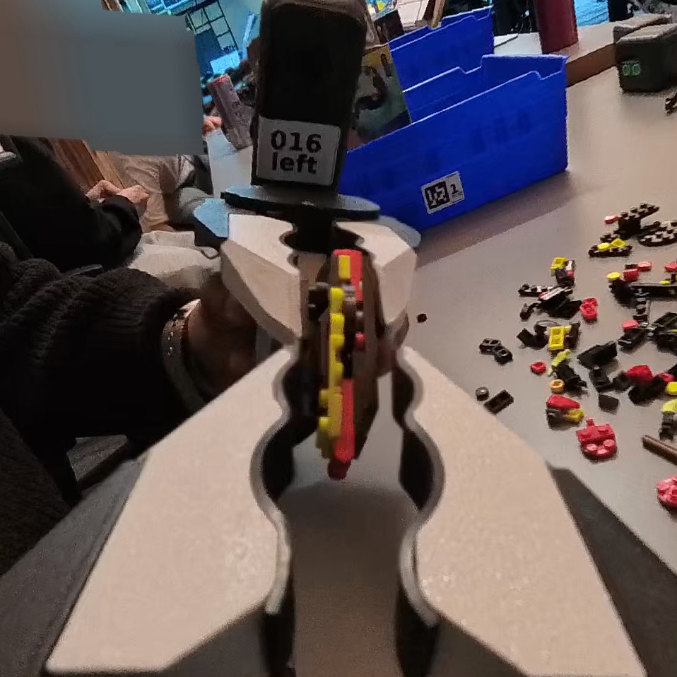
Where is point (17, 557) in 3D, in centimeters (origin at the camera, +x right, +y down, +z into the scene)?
(-14.7, 10.2, 25.5)

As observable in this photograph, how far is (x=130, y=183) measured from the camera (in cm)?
137.8

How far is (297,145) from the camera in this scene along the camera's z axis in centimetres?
28.6

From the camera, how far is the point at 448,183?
1.906ft

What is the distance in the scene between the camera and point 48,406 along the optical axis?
1.150 ft

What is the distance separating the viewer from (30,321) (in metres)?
0.352

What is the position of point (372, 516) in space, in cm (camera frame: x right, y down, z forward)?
(1.8, 9.3, 28.5)

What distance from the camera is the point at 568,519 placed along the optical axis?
0.080 metres

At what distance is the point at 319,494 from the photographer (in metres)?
0.316

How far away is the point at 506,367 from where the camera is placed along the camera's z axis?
0.352 m

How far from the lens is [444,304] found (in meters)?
0.452

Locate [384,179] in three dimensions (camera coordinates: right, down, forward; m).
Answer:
(0.046, -0.149, 0.567)
